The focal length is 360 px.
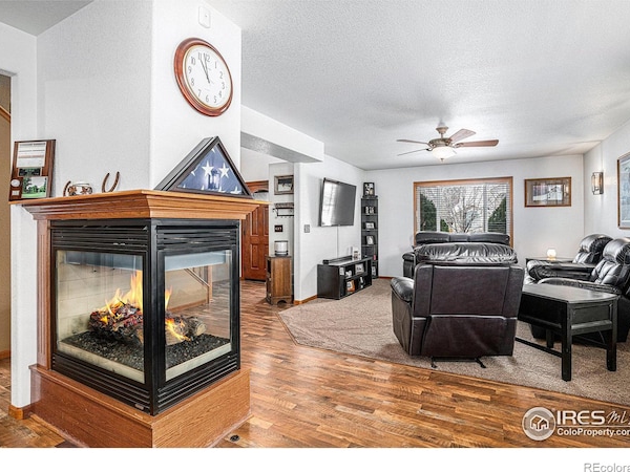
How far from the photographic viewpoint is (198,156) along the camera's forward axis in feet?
6.01

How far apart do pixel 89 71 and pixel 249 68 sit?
1278 millimetres

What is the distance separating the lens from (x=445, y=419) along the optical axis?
7.11ft

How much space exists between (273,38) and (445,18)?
3.60 feet

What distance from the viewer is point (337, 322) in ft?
14.4

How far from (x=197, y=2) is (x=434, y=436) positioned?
8.90ft

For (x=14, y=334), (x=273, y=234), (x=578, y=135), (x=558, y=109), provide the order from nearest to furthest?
(x=14, y=334)
(x=558, y=109)
(x=578, y=135)
(x=273, y=234)

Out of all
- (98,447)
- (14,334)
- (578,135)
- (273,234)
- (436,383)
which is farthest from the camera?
(273,234)

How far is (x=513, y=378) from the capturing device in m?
2.74

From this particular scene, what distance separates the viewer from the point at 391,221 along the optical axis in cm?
797

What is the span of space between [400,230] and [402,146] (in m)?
2.53

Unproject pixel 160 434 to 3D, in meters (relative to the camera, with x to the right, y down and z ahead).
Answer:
(-0.70, 0.90, 1.63)

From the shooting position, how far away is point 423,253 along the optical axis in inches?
110

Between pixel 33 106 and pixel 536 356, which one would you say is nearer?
pixel 33 106

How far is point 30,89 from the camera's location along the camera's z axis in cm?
220

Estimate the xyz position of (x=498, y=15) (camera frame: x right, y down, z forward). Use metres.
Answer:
(1.09, -1.31, 2.15)

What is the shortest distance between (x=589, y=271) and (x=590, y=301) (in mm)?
2230

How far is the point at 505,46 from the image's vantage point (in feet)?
8.36

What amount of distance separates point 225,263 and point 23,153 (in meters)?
1.38

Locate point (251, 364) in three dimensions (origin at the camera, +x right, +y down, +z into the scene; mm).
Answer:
(-539, 1090, 3066)

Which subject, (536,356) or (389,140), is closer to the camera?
(536,356)

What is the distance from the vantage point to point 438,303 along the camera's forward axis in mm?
2826
